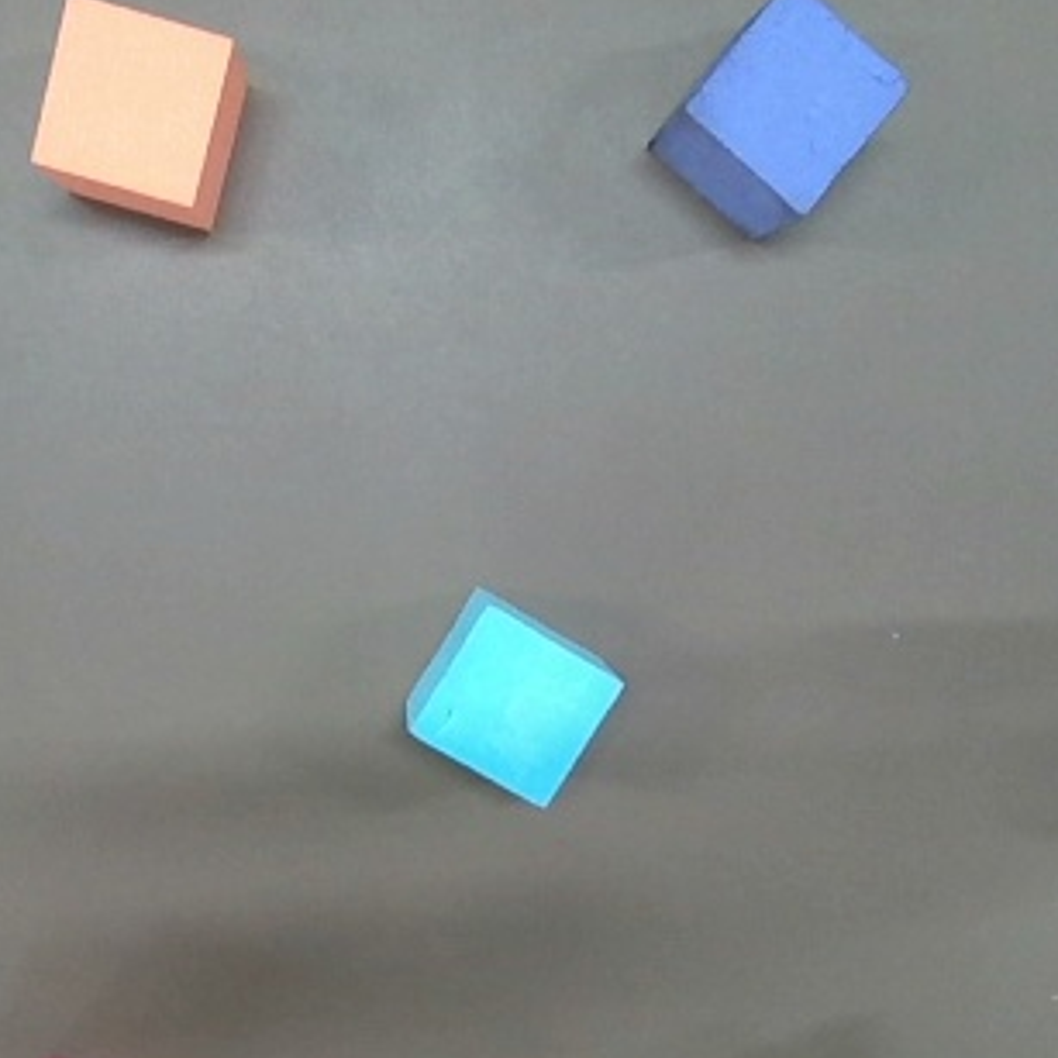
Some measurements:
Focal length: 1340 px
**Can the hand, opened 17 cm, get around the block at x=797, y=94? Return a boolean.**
True

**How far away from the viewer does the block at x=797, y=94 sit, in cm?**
47 cm or so.

